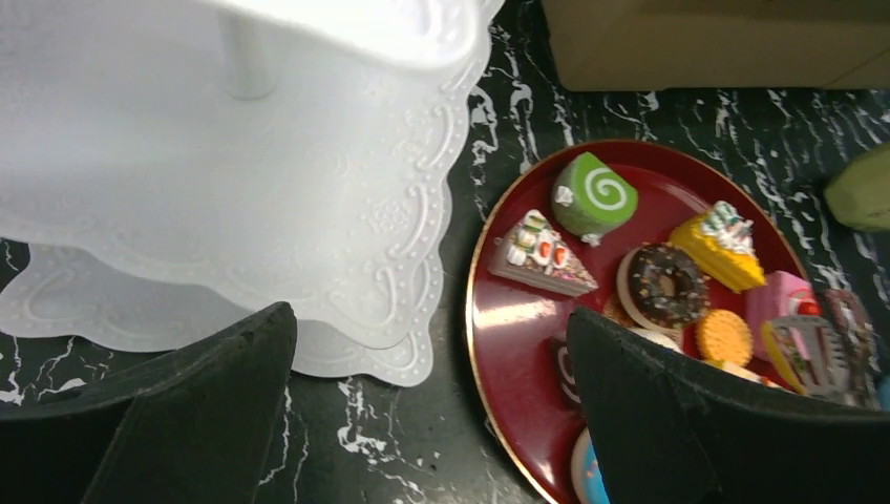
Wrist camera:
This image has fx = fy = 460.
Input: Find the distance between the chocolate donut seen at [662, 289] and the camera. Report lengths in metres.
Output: 0.332 metres.
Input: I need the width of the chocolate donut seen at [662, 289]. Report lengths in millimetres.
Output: 67 millimetres.
